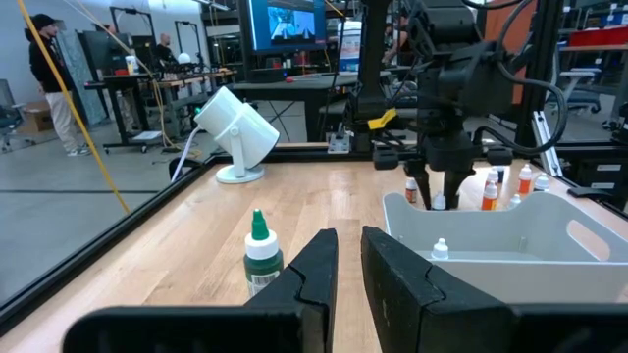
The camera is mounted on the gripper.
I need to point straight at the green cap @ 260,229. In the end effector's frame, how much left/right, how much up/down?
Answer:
To center the green cap @ 260,229 on the tool axis, the gripper moves 57 mm to the left and 72 mm down.
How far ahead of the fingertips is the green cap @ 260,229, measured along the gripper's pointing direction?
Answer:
The green cap @ 260,229: 134 mm.
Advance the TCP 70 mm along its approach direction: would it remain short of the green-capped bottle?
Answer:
Yes
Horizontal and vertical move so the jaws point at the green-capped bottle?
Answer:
Shift 53 mm to the left and 93 mm down.
